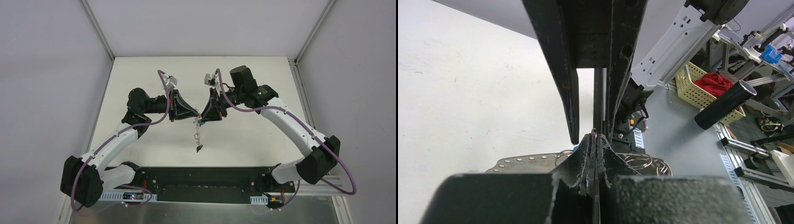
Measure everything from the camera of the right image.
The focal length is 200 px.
est. distance the point at (739, 177) to the black tube located at (725, 104): 25.2 cm
which farther the point at (448, 89) vs the point at (736, 157): the point at (736, 157)
the yellow basket located at (697, 89) depth value: 80.5 cm
range the point at (675, 144) to the yellow basket located at (697, 89): 29.5 cm
which nearer the black tube located at (725, 104) vs the point at (444, 44): the point at (444, 44)
viewer distance to the point at (736, 49): 208.9 cm
